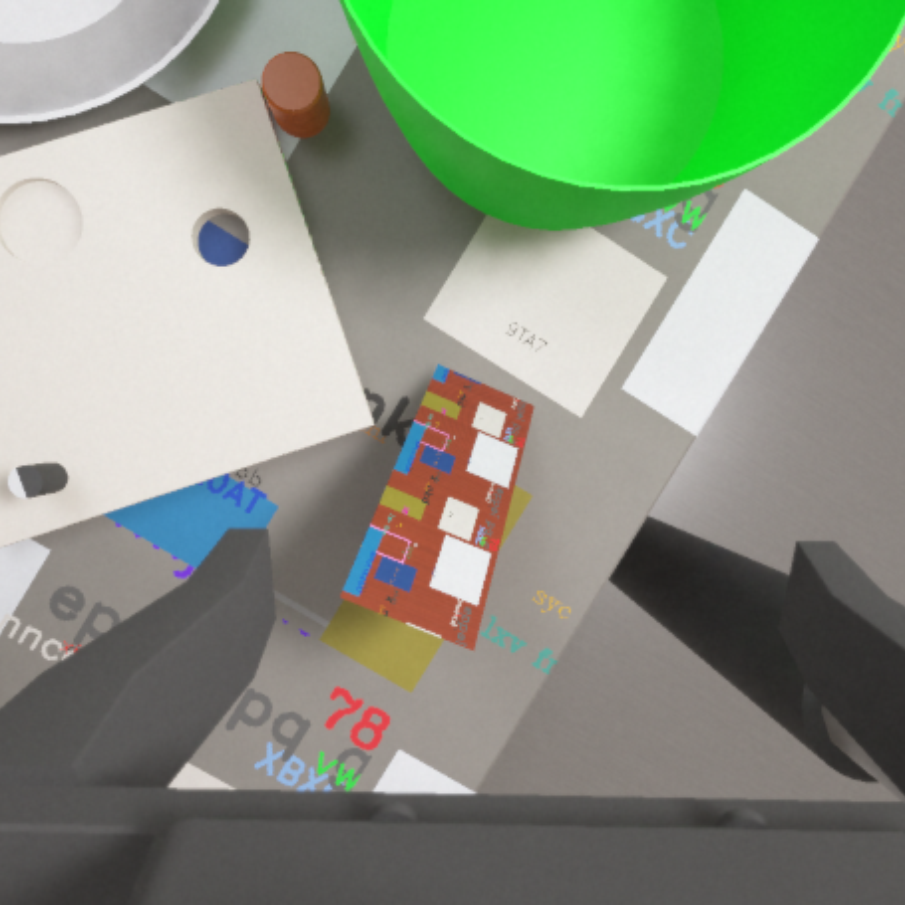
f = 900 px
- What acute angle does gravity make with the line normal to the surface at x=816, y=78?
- 84 degrees
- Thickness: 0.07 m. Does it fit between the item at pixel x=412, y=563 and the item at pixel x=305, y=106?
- yes
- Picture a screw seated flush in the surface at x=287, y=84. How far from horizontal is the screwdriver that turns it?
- 90 degrees
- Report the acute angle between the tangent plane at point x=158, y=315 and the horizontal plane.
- 0 degrees
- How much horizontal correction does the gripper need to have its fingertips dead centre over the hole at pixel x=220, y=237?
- 0.16 m
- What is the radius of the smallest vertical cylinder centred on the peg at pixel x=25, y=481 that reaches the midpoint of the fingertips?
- 0.20 m
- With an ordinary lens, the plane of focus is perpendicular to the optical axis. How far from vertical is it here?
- 87 degrees
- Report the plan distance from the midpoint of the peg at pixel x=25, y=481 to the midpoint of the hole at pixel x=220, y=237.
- 0.15 m
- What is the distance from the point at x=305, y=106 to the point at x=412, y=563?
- 0.22 m
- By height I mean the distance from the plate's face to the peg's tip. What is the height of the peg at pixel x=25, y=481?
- 0.03 m
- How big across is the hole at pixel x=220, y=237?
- 0.03 m
